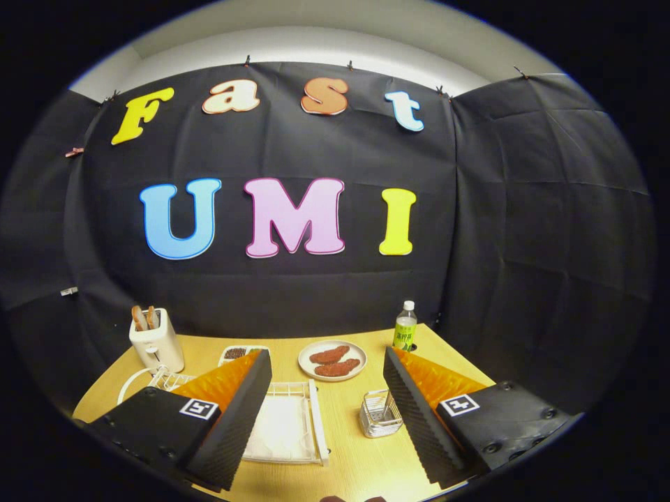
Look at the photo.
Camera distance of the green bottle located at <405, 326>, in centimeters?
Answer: 57.6 cm
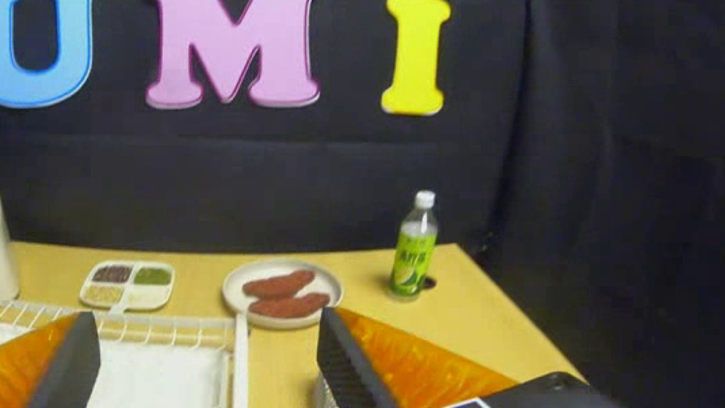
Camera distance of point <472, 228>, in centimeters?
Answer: 117.8 cm
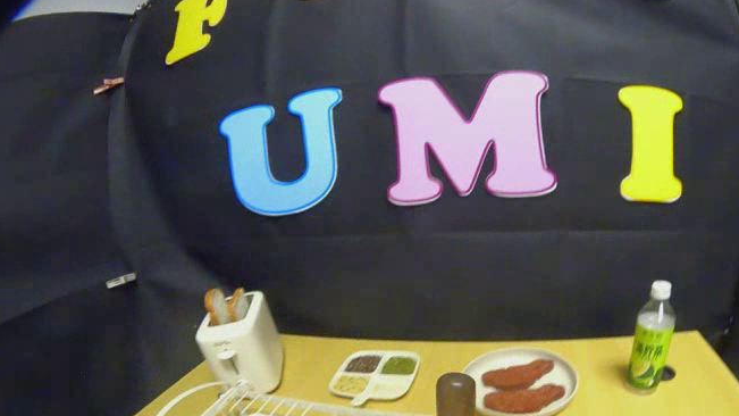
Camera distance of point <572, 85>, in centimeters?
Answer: 65.5 cm
